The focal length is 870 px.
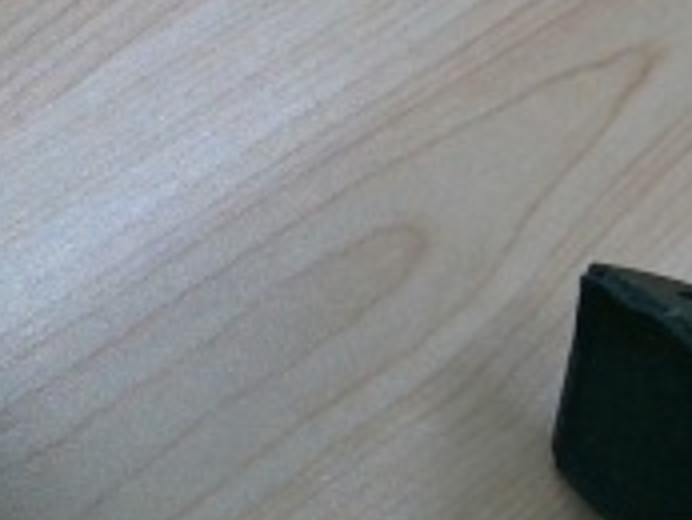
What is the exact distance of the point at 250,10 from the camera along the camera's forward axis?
13.3 centimetres

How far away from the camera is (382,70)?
0.432 ft

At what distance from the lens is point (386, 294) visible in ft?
0.374

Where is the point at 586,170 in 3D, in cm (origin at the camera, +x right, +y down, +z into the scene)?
(3.2, -1.2, 12.9)

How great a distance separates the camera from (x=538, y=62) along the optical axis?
137 mm

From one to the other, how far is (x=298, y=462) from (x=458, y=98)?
0.059 metres

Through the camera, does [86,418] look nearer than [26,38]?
Yes

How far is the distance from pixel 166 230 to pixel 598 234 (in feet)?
0.187

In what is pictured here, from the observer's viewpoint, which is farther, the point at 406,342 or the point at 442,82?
the point at 442,82

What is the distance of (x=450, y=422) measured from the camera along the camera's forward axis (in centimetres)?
10.7

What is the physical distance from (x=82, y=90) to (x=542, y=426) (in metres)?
0.076

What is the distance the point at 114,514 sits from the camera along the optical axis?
0.094 m

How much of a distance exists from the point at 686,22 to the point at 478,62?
0.034 m

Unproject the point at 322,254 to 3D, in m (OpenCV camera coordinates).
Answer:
(-0.003, -0.001, 0.115)

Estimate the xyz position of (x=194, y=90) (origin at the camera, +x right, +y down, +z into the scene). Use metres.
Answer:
(-0.022, -0.024, 0.124)

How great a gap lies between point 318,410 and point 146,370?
2.1 centimetres

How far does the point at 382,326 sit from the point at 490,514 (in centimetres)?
2.6

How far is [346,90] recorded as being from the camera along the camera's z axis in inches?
5.07

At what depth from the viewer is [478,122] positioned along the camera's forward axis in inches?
5.12

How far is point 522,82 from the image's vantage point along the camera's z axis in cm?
13.5
